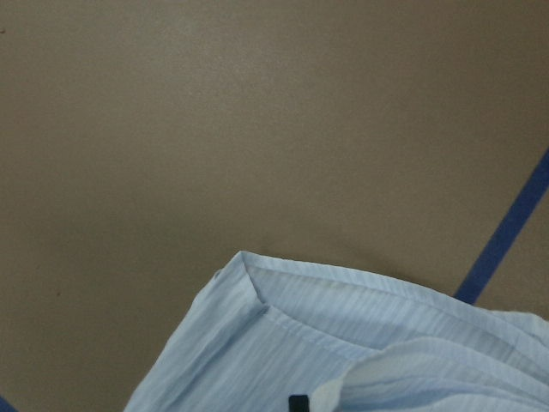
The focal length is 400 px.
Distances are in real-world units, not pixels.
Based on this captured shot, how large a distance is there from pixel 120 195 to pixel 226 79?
9.2 cm

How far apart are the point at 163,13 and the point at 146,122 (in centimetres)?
6.9

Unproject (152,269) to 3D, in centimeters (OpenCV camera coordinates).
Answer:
(-7.0, 3.7, 22.5)

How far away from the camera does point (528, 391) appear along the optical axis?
18.3 centimetres

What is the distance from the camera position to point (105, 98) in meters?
0.243

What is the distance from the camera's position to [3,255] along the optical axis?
0.241 meters

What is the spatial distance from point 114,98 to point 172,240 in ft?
0.313

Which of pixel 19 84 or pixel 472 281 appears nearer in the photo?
pixel 472 281

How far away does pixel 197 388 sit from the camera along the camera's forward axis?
0.212 meters

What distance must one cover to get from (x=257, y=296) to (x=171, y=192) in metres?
0.077

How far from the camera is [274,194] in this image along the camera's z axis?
0.712 feet

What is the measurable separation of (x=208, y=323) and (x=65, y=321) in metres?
0.088

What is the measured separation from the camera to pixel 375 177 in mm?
206

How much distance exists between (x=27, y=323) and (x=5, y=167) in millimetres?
97

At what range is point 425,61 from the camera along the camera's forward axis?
208mm

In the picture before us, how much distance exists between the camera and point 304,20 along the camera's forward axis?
0.222m

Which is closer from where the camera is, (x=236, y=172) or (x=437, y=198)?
(x=437, y=198)

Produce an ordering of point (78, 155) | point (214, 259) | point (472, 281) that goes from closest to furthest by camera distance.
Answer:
point (472, 281) → point (214, 259) → point (78, 155)

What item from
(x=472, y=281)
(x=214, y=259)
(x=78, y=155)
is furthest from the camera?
(x=78, y=155)

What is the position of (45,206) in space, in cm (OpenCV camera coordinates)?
(-14.0, 0.1, 24.0)

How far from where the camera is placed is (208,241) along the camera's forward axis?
22.1cm

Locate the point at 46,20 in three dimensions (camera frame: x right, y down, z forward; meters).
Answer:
(-0.149, -0.120, 0.257)

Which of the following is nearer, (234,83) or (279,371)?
(279,371)
